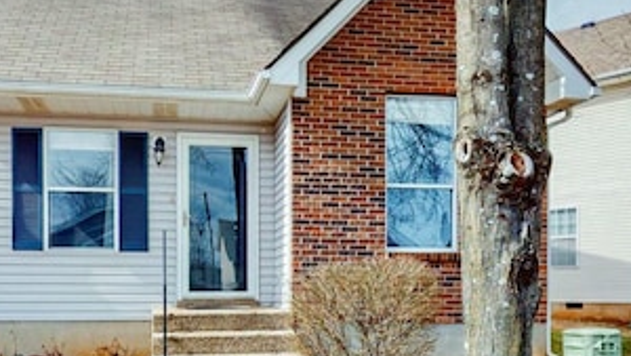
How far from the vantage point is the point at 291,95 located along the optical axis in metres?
7.56

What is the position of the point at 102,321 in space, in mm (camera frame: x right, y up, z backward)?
(-2724, -1820, -7863)

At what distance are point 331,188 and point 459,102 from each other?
3543mm

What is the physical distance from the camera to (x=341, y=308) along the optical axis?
5.78 meters

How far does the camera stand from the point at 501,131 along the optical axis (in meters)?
3.98

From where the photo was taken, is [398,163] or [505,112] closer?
[505,112]

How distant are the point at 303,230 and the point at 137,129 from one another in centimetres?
262

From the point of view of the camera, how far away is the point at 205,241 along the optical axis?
843cm

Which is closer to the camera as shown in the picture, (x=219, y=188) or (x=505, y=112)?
(x=505, y=112)

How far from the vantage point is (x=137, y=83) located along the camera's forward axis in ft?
24.7

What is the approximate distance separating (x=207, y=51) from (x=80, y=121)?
1.94 meters

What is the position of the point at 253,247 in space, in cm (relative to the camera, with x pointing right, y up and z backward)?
(-84, -92, -845)

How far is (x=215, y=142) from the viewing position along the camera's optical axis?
27.9ft

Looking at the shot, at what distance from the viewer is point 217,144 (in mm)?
8519

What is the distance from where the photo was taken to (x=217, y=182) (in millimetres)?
8527

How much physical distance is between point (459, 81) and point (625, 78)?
1283 cm

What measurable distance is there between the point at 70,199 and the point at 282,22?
4.22m

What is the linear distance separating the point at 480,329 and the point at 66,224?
5765 millimetres

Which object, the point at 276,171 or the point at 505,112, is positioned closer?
the point at 505,112

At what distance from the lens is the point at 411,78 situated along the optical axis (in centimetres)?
796

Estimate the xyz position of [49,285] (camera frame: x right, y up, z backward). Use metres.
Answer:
(-3.36, -1.35, -7.73)
